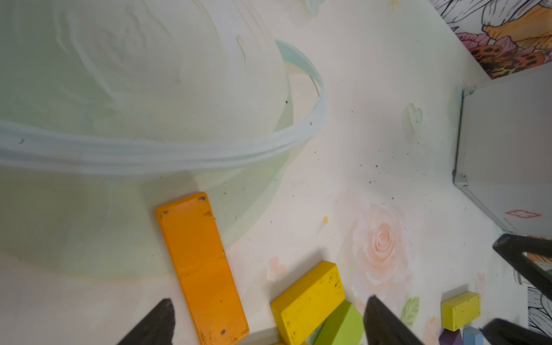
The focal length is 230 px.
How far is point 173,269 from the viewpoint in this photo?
0.138 meters

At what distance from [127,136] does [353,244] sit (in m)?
0.203

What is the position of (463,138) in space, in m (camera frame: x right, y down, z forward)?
(0.283, -0.048, 0.361)

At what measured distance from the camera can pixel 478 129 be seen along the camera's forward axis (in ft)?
1.146

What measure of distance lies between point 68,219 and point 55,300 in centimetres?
3.6

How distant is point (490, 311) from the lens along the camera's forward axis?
40.9 cm

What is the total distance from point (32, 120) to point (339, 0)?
25.8cm

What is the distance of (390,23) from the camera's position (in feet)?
0.943

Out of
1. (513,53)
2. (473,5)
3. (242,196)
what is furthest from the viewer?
(513,53)

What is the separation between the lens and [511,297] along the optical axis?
474mm

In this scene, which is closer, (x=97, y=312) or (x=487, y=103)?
(x=97, y=312)

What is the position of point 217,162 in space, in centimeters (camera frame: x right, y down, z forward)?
(-3.9, -0.6, 15.7)

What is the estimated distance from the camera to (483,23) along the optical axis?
0.375 metres

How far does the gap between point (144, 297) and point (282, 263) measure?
9.4 cm

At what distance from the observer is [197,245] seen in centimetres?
13.8

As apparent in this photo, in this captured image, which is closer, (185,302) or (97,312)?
(97,312)

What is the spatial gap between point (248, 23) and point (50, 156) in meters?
0.147

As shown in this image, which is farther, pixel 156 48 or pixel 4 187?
pixel 156 48

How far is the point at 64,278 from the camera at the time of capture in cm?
11.0

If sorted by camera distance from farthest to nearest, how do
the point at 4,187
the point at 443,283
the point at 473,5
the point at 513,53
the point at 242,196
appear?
the point at 513,53 → the point at 473,5 → the point at 443,283 → the point at 242,196 → the point at 4,187

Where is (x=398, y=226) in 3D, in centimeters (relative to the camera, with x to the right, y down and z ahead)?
(13.9, 5.8, 26.8)

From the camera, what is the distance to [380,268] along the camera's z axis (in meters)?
0.247

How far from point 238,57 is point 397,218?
229 mm
